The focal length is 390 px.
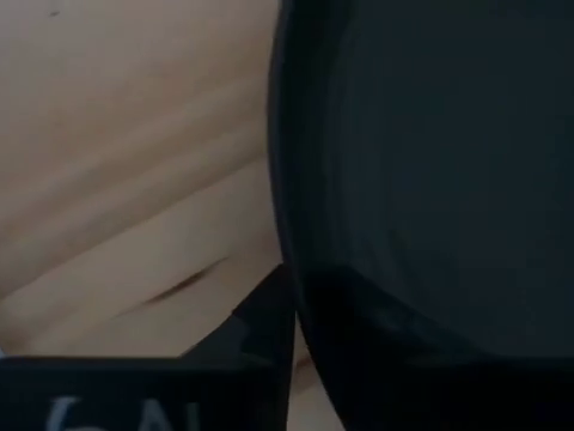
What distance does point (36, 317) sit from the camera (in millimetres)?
108

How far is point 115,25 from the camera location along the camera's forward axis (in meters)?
0.113

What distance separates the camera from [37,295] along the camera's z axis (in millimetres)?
108

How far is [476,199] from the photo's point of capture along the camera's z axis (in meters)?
0.126

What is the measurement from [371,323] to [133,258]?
0.074 metres

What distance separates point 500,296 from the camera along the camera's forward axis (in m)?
0.125

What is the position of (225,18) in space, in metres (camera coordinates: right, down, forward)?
(-0.019, -0.060, 0.119)

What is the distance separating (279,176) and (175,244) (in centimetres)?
3.7

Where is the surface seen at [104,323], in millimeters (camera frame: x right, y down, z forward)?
(-53, 32, 111)

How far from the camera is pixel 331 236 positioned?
0.115m

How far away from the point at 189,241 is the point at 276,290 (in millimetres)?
41

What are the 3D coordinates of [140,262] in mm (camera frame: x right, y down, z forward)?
(-43, 14, 113)

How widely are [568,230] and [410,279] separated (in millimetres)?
60

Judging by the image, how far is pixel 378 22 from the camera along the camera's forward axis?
12.1cm

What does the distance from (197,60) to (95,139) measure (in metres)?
0.039

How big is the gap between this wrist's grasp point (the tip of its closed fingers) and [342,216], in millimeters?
23

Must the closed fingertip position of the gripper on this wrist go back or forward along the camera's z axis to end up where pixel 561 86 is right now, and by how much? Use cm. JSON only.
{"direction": "forward", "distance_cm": 2.2}

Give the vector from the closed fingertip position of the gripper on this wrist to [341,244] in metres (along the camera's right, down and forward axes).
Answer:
(0.008, -0.011, 0.005)

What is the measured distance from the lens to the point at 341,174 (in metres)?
0.119

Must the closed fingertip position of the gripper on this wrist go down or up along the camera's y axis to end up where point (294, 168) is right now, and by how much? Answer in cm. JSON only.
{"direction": "up", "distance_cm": 3.4}

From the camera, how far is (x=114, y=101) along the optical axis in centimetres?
11.3

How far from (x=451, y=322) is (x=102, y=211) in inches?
4.38
